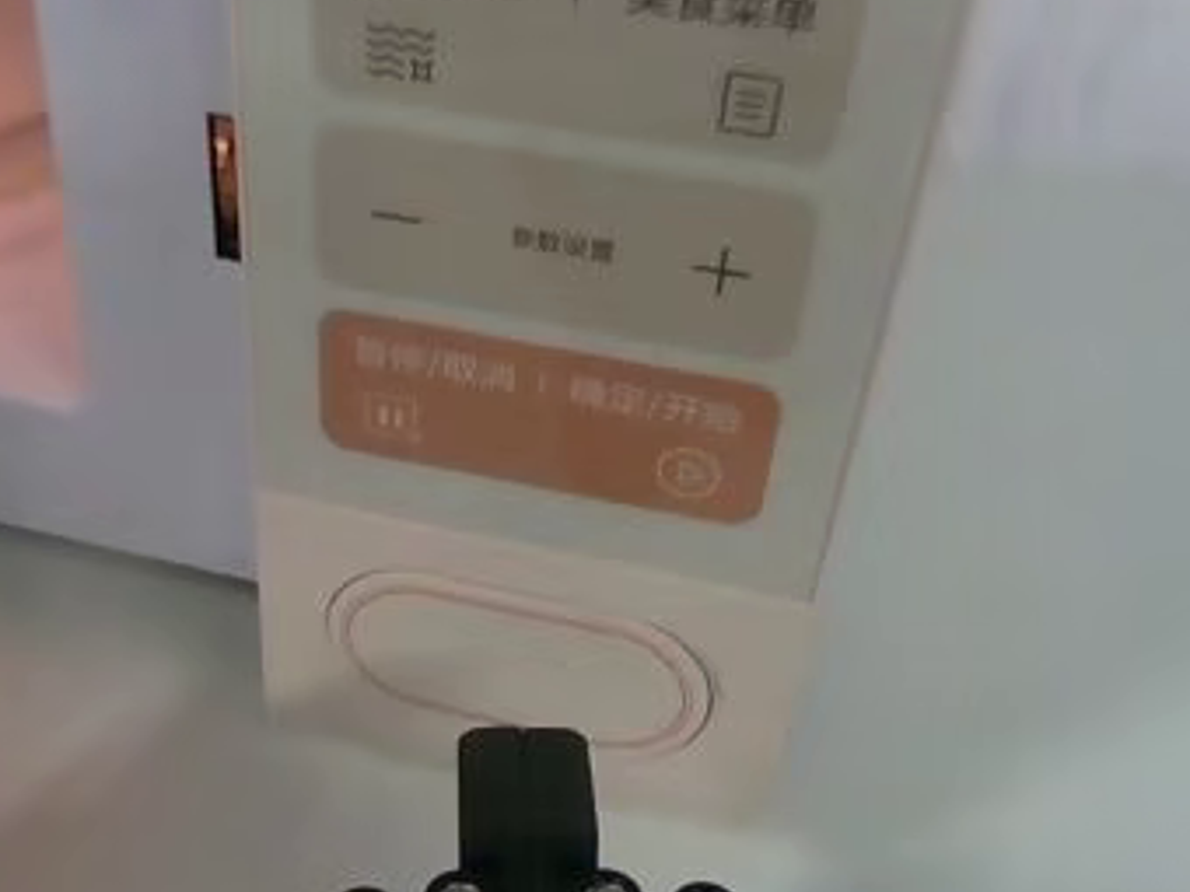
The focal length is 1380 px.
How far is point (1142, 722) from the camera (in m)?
0.252
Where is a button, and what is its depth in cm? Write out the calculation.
Position in the image: (460, 648)
Edge pixels: (330, 620), (709, 704)
Size in the image = sqrt((709 - 330)**2 + (704 - 620)**2) = 388 px
Physical size ~ 5.7 cm
Distance = focal length * physical size / size in the image = 1380 * 5.7 / 388 = 20.3 cm
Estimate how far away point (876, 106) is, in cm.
14.4
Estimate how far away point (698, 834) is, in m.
0.227
